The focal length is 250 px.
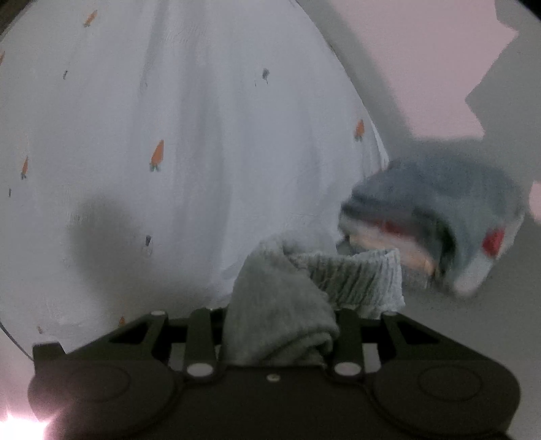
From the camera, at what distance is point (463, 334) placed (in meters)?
0.25

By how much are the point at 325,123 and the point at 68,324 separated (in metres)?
0.95

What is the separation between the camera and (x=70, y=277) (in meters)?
0.52

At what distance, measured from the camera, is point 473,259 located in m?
0.25

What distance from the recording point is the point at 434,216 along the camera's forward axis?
0.28m

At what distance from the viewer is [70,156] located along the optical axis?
16.72 inches

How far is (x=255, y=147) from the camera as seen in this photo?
52.5 centimetres

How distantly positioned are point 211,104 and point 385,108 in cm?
39.3

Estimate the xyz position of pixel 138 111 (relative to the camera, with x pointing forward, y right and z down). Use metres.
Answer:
(0.431, -0.289, -0.257)

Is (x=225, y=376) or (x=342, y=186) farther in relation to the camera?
(x=342, y=186)

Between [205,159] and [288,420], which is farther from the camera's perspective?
[205,159]

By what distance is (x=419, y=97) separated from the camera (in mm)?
408

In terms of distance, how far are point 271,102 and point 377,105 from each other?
0.25m

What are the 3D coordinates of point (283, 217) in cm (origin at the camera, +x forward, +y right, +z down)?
(58.8, 1.9, -3.6)

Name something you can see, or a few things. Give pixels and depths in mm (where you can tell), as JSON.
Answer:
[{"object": "sock", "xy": [281, 315]}, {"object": "sheet", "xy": [203, 135], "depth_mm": 486}]

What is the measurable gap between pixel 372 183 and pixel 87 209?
635mm

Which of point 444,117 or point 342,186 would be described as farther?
point 342,186

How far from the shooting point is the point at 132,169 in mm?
471
